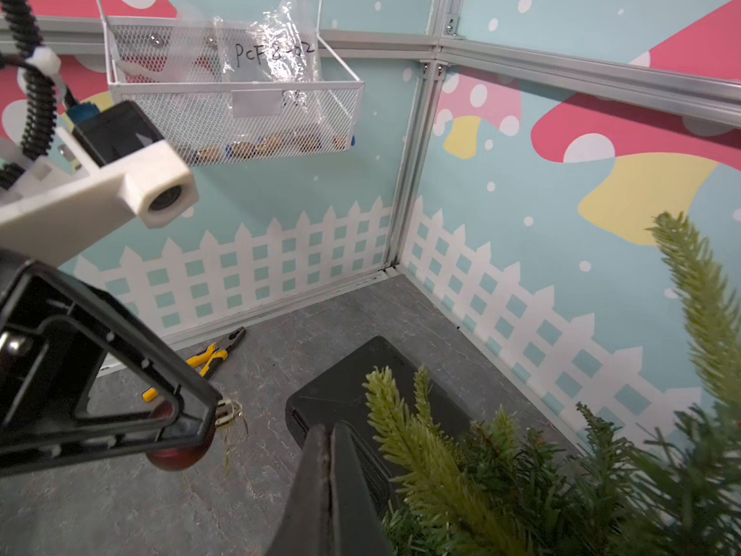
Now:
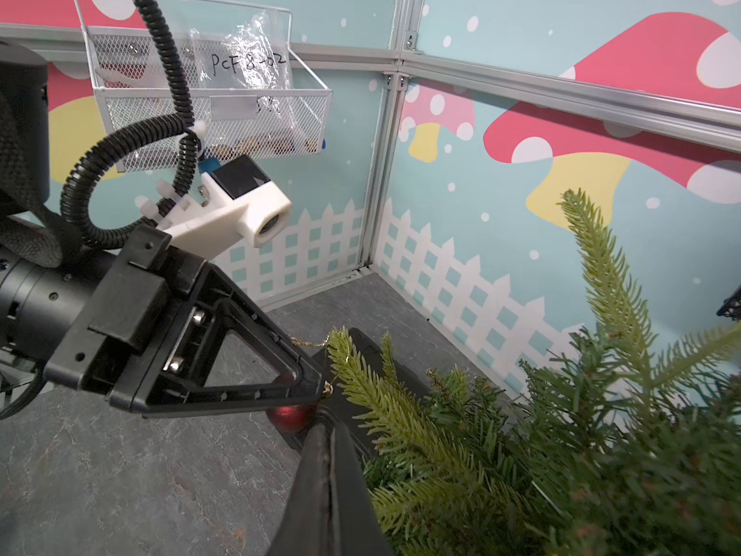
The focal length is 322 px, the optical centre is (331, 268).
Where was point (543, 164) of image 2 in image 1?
[603, 165]
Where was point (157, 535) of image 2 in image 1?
[172, 545]
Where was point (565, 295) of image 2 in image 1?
[620, 313]
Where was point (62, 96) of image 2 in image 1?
[82, 91]
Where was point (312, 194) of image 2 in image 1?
[339, 192]
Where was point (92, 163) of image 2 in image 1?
moved
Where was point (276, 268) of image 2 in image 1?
[299, 266]
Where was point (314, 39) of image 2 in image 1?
[345, 25]
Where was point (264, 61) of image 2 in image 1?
[291, 50]
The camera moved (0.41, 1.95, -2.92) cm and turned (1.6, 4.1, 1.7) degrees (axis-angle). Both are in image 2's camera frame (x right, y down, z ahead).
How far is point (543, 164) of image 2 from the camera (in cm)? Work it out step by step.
In image 1: (603, 165)
Lens distortion: small, but non-square pixels can throw off triangulation
Depth ≈ 46.1 cm
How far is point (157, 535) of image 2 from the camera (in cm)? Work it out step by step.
In image 1: (172, 545)
Lens distortion: small, but non-square pixels can throw off triangulation
Depth ≈ 36.3 cm
